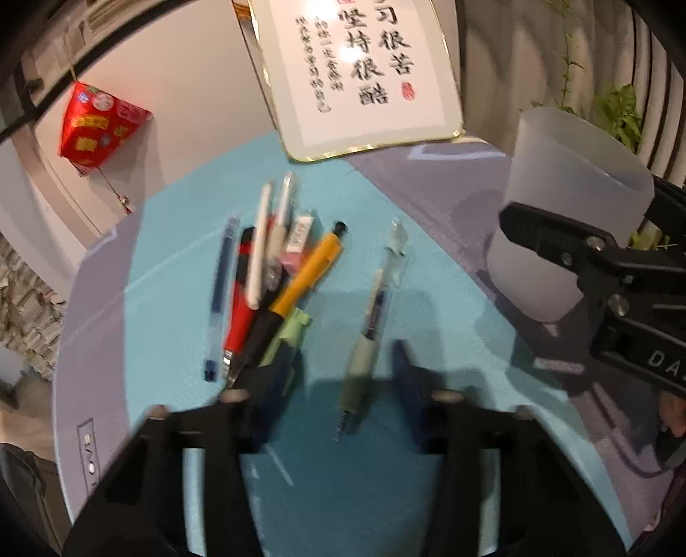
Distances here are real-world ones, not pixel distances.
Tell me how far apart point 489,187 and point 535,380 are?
0.157m

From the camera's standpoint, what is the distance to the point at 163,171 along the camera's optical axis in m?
0.443

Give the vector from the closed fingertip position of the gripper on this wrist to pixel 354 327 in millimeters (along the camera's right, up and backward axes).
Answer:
(5, 9, -9)

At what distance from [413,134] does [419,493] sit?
0.285 metres

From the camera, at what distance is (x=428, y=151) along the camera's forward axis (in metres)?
0.227

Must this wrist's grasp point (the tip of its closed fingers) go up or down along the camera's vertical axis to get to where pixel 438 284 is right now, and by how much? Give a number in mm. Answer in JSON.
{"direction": "up", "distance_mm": 32}

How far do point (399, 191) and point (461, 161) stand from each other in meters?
0.080

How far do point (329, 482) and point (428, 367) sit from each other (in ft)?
0.241

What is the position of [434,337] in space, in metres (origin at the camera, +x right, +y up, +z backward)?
(0.046, -0.030, -0.128)

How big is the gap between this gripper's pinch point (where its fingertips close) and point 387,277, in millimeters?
49

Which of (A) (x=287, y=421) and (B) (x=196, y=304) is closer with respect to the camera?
(A) (x=287, y=421)

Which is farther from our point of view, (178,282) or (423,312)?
(178,282)

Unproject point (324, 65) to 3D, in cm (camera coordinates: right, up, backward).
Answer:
(-2.0, 20.9, -19.3)

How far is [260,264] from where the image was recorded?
0.150m

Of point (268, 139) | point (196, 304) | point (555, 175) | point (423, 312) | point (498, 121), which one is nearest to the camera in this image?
point (555, 175)

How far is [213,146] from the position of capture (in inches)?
18.21

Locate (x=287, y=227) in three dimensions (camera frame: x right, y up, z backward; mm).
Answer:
(-40, 36, -177)

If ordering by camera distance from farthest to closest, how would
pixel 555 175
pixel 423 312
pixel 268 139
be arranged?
pixel 268 139
pixel 423 312
pixel 555 175

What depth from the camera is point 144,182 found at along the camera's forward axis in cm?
43.4

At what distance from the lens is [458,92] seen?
20.7 centimetres

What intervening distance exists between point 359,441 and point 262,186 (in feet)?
0.756

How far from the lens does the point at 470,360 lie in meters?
0.116

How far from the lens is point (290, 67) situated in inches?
7.55

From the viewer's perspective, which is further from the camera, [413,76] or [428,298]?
[413,76]

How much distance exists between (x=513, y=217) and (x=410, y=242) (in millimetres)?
81

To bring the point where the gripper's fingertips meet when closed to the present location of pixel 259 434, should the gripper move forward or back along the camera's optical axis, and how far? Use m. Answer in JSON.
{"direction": "back", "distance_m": 0.061}

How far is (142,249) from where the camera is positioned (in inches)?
8.91
